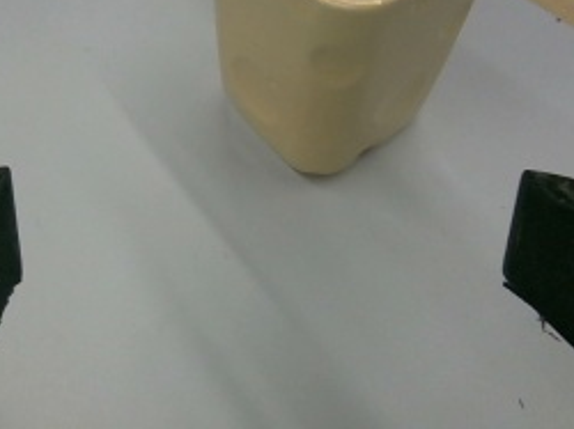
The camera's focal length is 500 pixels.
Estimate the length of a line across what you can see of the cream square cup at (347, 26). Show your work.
True span ~ 9.4 cm
Endpoints: (216, 26), (460, 26)
Apparent span = 460 - 216 = 244 px
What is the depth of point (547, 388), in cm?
18.5
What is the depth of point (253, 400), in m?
0.190
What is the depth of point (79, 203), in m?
0.240
